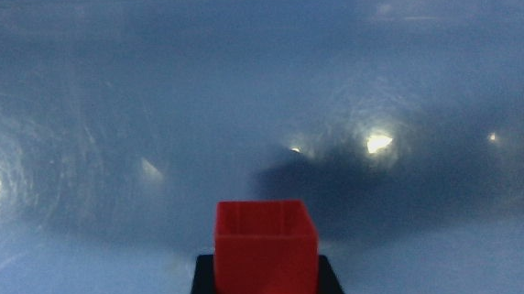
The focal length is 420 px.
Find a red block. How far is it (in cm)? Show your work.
Pixel: (266, 240)
Edges: (214, 272), (317, 272)
Size in the image = 317 - 214 = 103 px
Physical size ~ 3.2 cm
Distance = focal length * physical size / size in the image = 420 * 3.2 / 103 = 13.0 cm
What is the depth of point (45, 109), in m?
0.166
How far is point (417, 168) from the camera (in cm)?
17.3
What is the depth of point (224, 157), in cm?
17.1
